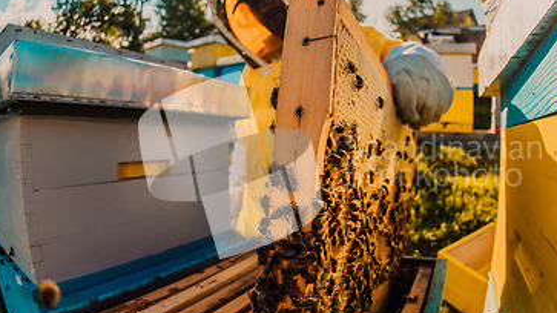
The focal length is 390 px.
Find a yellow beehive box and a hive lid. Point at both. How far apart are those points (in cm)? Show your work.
Yellow beehive box: at (468, 272), depth ~ 99.2 cm
Hive lid: at (91, 77), depth ~ 56.8 cm
Offset in the image plane ~ 83.7 cm
Depth offset = 99.2 - 56.8 = 42.4 cm
Total distance = sqrt(offset in the image plane**2 + depth offset**2) = sqrt(83.7**2 + 42.4**2) = 93.8 cm
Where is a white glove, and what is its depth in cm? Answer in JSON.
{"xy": [419, 83], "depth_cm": 60.0}
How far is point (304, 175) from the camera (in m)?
0.38
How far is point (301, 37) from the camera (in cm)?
40.3
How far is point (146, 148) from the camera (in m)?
0.69
